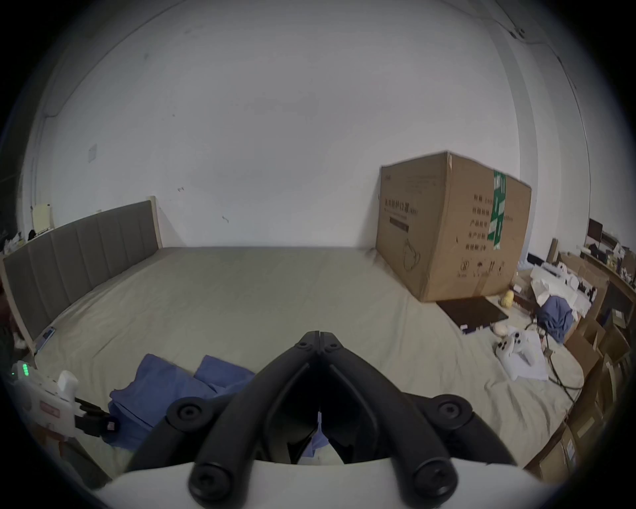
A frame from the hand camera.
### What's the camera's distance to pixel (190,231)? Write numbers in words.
forty-two inches

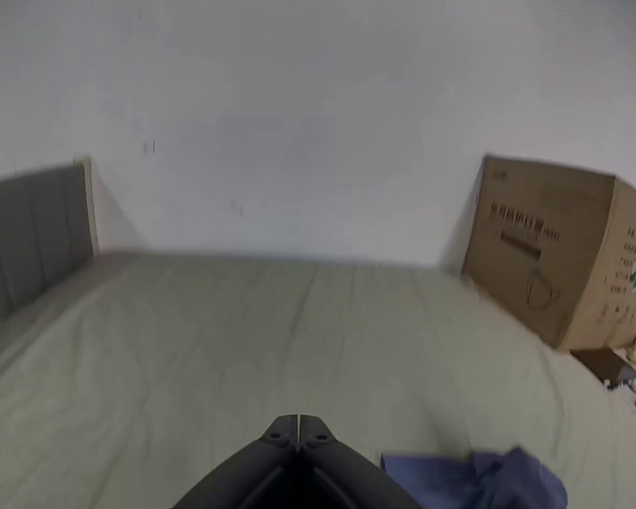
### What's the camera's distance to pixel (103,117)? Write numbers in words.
thirty-four inches

